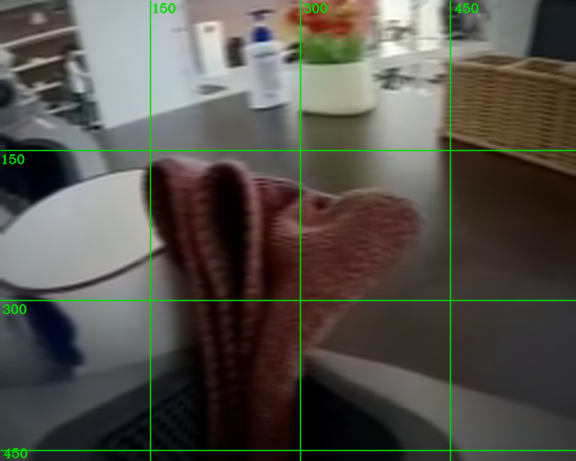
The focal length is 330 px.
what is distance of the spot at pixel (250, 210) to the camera 91mm
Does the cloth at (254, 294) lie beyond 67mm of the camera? yes
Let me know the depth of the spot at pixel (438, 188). 289mm
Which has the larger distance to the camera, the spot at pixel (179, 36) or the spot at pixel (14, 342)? the spot at pixel (179, 36)
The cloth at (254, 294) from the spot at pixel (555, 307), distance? 180mm
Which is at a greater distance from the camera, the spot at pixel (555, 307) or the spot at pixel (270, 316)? the spot at pixel (555, 307)
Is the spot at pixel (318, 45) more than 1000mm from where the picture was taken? no
